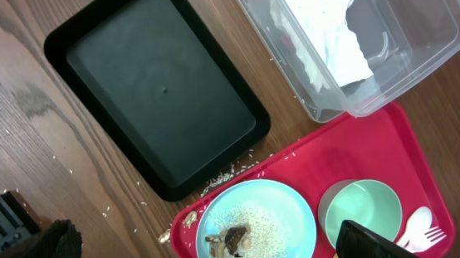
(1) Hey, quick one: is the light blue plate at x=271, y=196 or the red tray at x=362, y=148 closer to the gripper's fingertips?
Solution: The light blue plate
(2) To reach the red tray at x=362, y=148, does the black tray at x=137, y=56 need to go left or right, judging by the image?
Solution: Right
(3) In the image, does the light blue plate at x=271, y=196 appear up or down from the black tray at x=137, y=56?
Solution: Down
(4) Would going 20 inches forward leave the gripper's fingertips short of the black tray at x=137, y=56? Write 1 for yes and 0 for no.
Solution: 0
